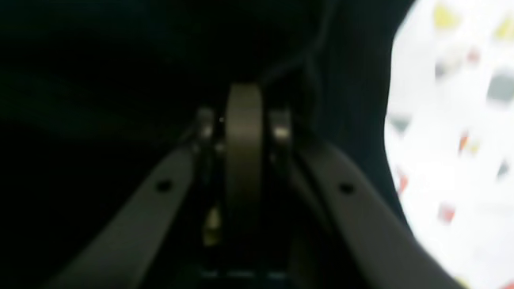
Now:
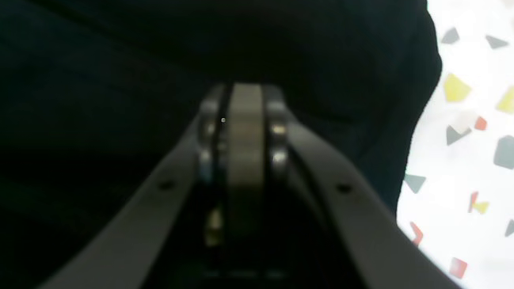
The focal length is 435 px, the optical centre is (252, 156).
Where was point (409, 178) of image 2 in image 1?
[391, 118]
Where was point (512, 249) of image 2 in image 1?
[503, 190]
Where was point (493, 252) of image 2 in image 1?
[483, 194]
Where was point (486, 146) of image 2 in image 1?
[479, 80]
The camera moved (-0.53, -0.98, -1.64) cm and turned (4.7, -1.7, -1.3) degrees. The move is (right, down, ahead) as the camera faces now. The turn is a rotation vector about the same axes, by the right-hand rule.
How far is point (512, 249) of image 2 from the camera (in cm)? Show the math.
Same point in image 1: (503, 190)
Lens distortion: small
Without the rotation = (503, 190) rotated by (-4.7, 1.7, 1.3) degrees = (522, 233)
Parallax in y = 233 - 249 = -16 px
Pixels from centre = 233 - 156 = 77 px
Depth = (focal length × move down - pixels from centre × move ahead) / parallax = (435 × (-0.98) - 77 × (-1.64)) / (-16) = (-426.3 - (-126.28)) / (-16) = -300.02 / (-16) = 18.8 cm
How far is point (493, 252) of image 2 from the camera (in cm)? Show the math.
Same point in image 1: (483, 194)
Lens distortion: small
Without the rotation = (483, 194) rotated by (-4.7, 1.7, 1.3) degrees = (501, 237)
Parallax in y = 237 - 252 = -15 px
Pixels from centre = 237 - 156 = 81 px
Depth = (focal length × move down - pixels from centre × move ahead) / parallax = (435 × (-0.98) - 81 × (-1.64)) / (-15) = (-426.3 - (-132.84)) / (-15) = -293.46 / (-15) = 19.6 cm
